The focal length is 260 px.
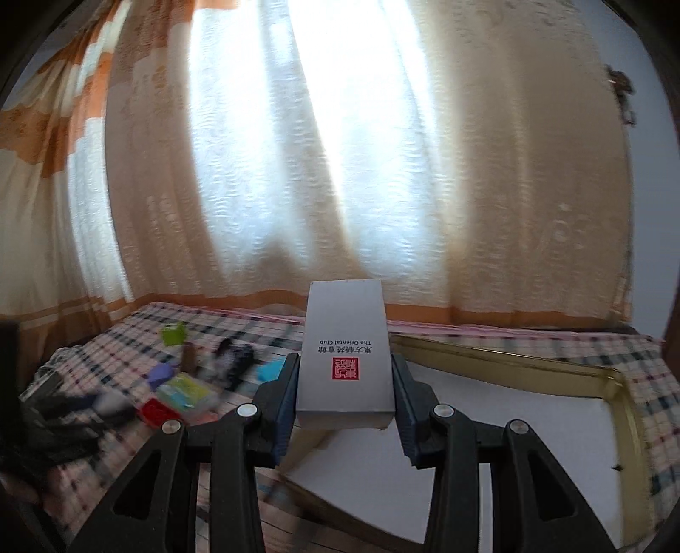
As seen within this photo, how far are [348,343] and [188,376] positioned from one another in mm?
269

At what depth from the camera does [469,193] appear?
0.30 m

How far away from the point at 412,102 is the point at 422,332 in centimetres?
32.1

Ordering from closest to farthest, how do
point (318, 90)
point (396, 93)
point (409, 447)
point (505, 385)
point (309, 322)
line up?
point (409, 447)
point (309, 322)
point (505, 385)
point (396, 93)
point (318, 90)

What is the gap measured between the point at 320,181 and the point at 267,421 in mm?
337

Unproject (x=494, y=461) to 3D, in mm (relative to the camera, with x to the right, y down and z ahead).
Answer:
(49, 54, 61)

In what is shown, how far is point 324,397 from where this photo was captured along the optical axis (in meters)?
0.10

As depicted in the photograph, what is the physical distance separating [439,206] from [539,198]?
0.478 feet

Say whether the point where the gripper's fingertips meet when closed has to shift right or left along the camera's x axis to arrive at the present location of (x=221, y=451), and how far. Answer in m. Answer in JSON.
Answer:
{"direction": "left", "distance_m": 0.035}

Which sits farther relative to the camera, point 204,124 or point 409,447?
point 204,124

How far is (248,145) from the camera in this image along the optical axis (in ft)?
1.22

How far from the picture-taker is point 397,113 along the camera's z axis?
0.892ft

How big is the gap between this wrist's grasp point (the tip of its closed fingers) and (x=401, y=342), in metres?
0.17

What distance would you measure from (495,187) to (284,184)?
306 millimetres

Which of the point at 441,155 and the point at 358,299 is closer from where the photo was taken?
the point at 358,299

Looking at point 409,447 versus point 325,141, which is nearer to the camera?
point 409,447

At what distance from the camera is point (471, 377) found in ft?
0.83

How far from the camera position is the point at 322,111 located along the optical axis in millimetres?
306

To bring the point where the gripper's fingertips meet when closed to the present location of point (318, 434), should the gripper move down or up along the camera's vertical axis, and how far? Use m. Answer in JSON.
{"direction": "down", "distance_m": 0.086}

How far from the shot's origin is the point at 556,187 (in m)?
0.24

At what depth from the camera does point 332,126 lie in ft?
1.03

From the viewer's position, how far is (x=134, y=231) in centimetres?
53.7

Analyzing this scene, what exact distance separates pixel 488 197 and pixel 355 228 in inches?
7.70

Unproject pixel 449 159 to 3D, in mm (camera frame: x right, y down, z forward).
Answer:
(141, -178, 294)

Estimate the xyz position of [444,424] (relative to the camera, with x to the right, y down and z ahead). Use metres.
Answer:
(0.032, 0.041, 0.070)

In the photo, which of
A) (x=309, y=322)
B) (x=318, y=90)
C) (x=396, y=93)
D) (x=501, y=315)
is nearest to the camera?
(x=309, y=322)

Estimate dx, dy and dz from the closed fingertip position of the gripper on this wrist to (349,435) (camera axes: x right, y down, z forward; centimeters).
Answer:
(0.5, 9.5, 8.6)
